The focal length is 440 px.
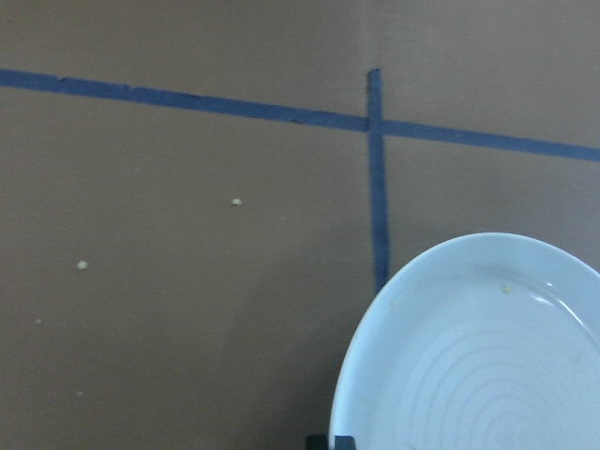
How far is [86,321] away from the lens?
0.612 feet

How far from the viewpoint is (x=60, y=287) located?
0.618 feet

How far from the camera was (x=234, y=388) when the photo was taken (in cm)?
19.2

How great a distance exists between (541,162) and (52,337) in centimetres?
28.8

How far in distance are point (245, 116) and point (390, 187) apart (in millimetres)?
89

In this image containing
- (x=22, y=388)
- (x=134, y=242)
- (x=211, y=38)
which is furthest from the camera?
(x=211, y=38)

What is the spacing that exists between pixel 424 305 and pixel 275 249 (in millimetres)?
75

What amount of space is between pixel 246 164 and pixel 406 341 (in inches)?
4.63

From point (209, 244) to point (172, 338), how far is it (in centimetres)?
4.6

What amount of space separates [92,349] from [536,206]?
25.4 centimetres

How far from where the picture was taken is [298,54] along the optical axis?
10.15 inches

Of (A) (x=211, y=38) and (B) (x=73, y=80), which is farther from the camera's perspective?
(A) (x=211, y=38)

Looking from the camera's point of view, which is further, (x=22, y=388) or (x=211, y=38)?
(x=211, y=38)

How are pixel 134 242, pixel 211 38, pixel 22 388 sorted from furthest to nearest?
pixel 211 38 → pixel 134 242 → pixel 22 388

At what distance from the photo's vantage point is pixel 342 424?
167 millimetres

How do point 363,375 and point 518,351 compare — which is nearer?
point 363,375

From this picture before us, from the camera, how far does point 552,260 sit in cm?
21.6

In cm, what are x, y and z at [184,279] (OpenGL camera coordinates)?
(-5.4, -2.4, -20.1)

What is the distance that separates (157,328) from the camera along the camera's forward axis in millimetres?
192

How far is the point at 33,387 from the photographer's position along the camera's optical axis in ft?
0.572

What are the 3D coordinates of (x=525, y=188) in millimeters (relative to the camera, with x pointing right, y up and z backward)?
(138, 24, -268)

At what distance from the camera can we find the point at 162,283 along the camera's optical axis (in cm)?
19.9

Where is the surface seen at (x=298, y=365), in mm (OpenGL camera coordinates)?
(-1, -64, -202)
